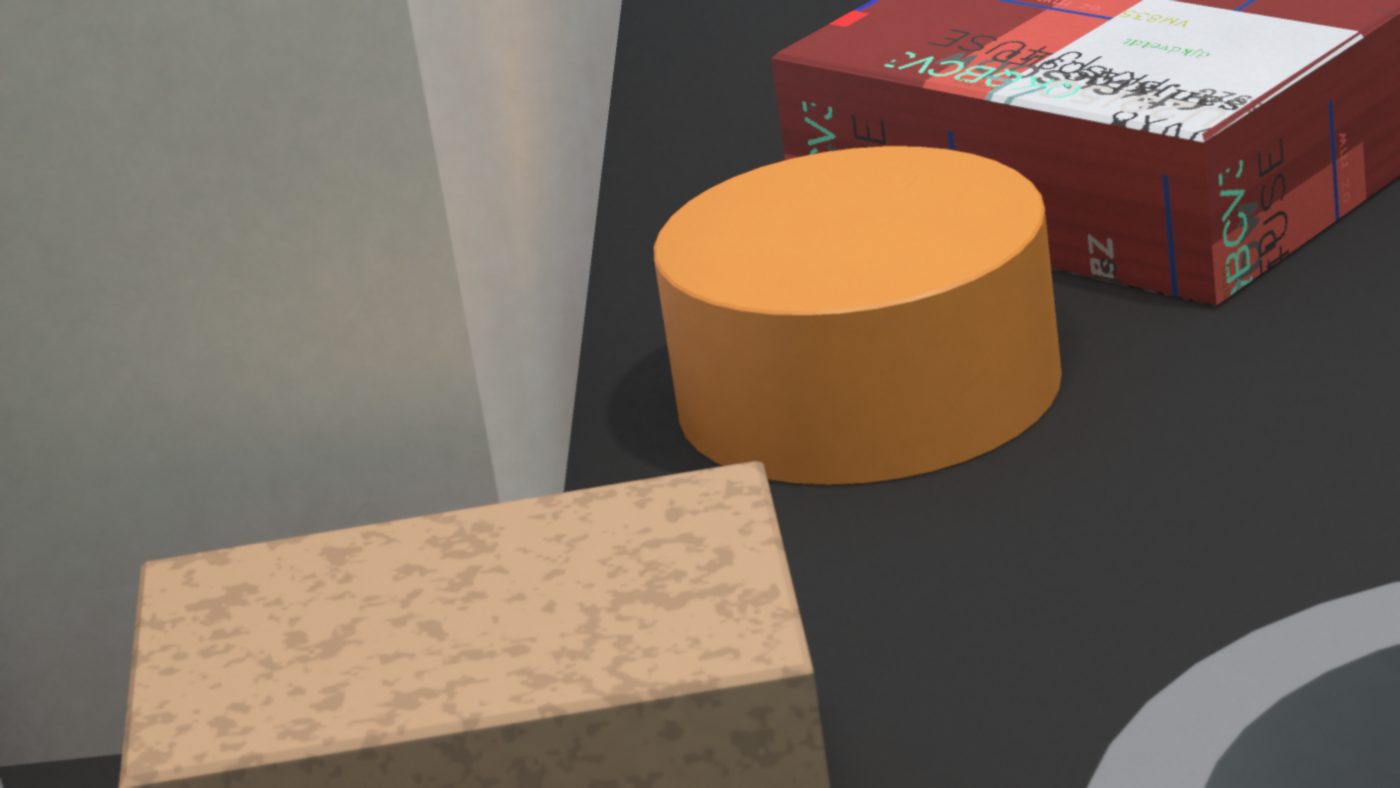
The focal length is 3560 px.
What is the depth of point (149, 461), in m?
0.417
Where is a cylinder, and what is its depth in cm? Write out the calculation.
Position in the image: (860, 314)
Endpoints: (667, 341), (1052, 291)
Span in pixels = sqrt((1052 - 667)^2 + (341 - 291)^2) = 388 px
Actual span: about 5.2 cm
Distance from the camera = focal length * actual span / span in pixels = 3560 * 5.2 / 388 = 47.7 cm
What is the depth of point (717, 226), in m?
0.488
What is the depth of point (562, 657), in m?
0.367
